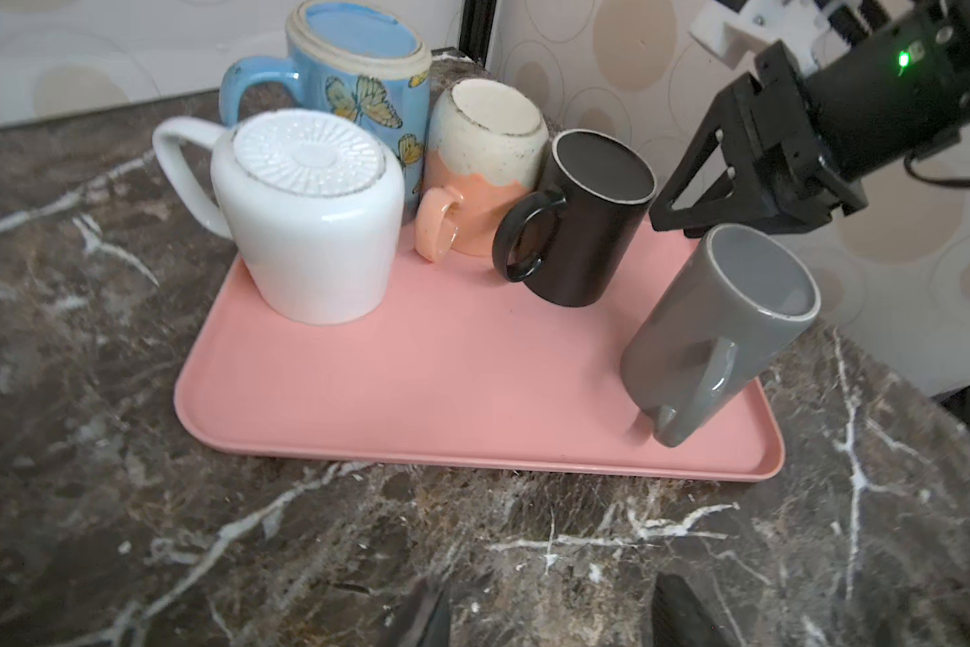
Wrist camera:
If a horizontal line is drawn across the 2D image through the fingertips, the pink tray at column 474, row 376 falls above it.
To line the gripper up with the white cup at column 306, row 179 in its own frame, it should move 121 millimetres to the left and 58 millimetres up.
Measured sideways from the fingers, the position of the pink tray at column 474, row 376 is 48 millimetres to the left.
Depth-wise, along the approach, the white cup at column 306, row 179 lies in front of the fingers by 177 millimetres.
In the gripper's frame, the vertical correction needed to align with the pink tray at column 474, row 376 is 60 millimetres down.
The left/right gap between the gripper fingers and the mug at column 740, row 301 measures 101 millimetres to the right.
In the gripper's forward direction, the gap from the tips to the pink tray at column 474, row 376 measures 194 millimetres.
